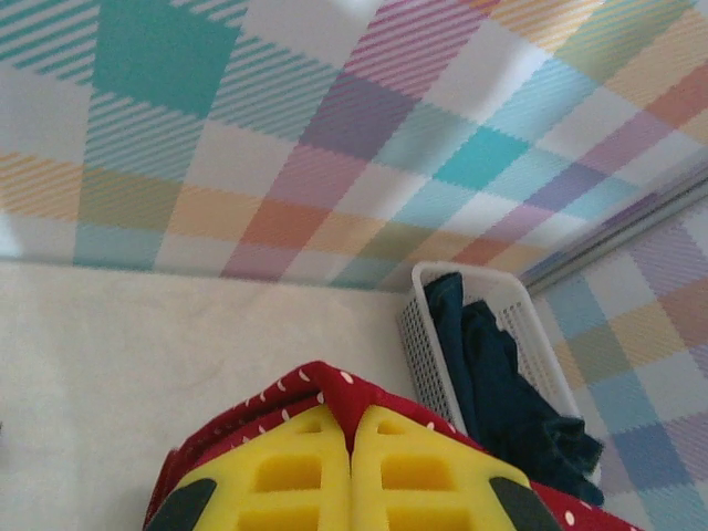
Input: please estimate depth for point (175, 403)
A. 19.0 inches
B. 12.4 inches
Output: A
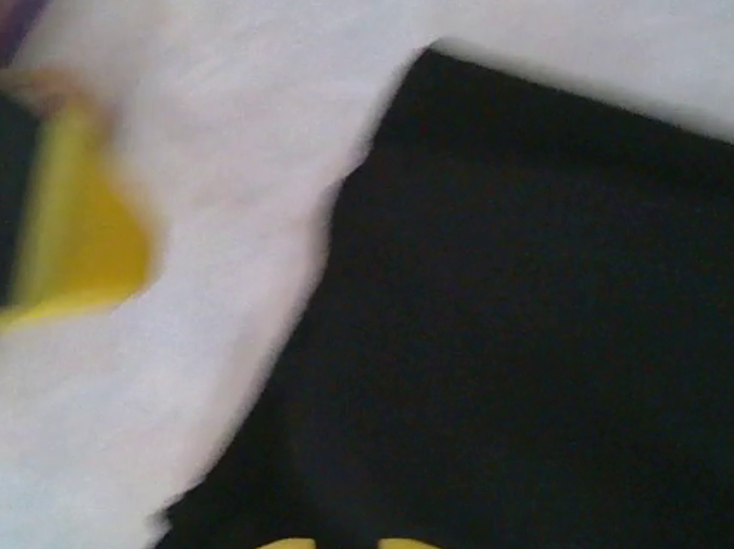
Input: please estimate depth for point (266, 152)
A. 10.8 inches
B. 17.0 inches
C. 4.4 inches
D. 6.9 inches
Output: A
